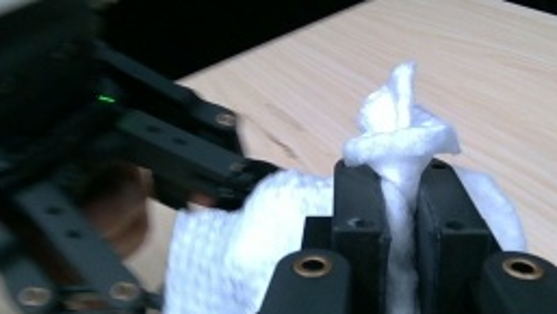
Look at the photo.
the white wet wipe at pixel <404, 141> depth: 9 cm
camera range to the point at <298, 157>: 38 cm
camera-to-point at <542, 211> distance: 28 cm
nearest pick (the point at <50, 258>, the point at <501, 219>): the point at <501, 219>
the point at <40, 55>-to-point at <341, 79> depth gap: 32 cm
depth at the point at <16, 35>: 13 cm
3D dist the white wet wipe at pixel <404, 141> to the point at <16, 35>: 11 cm
